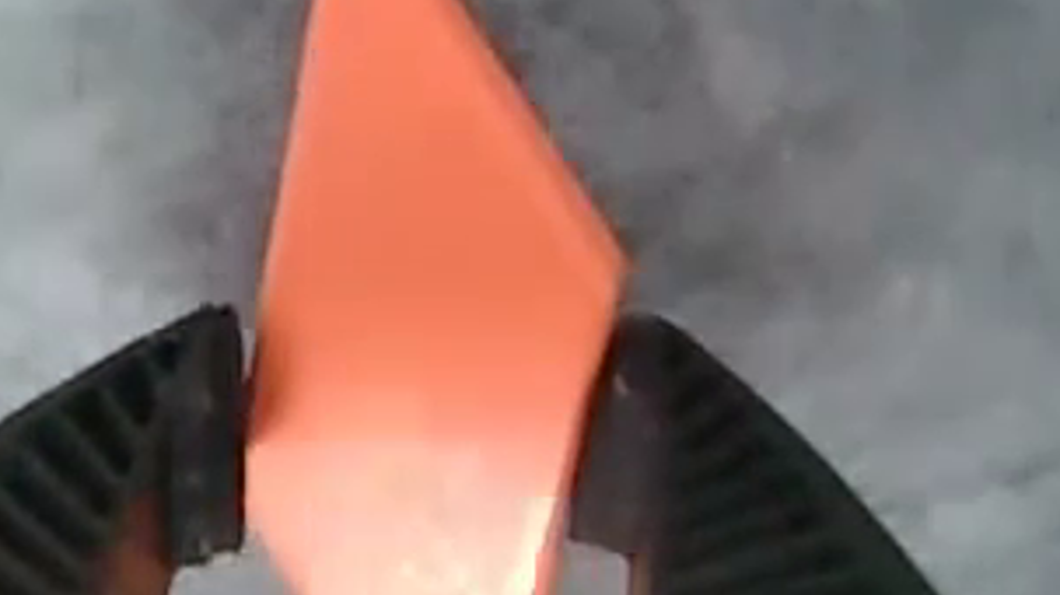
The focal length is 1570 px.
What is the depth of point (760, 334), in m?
0.13
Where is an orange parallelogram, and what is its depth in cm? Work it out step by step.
Pixel: (439, 260)
Edge pixels: (261, 330), (588, 388)
Span in the image = sqrt((588 - 261)^2 + (388 - 330)^2) = 332 px
Real span: about 2.5 cm
Depth = focal length * real span / span in the image = 1570 * 2.5 / 332 = 11.8 cm
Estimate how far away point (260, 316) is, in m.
0.12
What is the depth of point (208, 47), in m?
0.13
